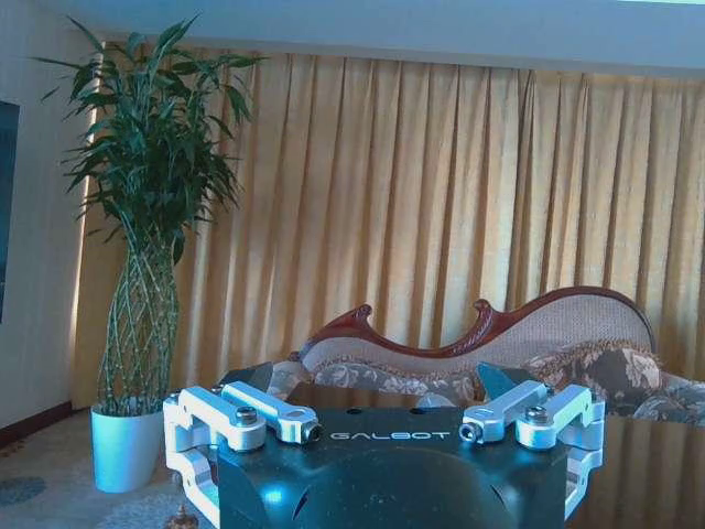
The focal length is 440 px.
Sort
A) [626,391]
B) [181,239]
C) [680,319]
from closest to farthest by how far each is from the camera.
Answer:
[626,391] → [181,239] → [680,319]

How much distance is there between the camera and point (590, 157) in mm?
2602

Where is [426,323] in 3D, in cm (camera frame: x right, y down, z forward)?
(43.5, 32.5, 260.9)

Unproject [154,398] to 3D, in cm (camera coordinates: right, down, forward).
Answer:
(-94.5, 61.0, 203.9)

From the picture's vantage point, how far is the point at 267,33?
2.390 meters

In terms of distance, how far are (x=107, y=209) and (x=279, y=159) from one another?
1.036 m

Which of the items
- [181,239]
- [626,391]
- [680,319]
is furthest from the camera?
[680,319]

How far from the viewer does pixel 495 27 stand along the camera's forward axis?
2.090 metres

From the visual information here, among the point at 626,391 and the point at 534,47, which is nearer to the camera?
the point at 626,391

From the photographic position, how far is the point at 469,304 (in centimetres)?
258.1

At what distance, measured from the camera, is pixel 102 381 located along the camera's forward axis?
193.4cm

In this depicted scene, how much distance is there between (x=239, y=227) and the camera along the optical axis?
2.680m

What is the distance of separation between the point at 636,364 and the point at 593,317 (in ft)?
0.960

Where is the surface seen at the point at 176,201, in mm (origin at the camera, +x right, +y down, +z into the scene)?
(-807, -310, 1963)

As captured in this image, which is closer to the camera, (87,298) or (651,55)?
(651,55)

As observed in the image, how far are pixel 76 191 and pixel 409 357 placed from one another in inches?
85.33

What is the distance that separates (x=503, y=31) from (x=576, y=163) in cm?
94.1

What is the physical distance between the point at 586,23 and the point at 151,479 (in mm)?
2918

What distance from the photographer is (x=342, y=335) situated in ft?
6.795

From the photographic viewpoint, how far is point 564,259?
8.536 ft

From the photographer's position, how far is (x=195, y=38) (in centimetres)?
252.1

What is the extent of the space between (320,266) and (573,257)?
153.0 cm
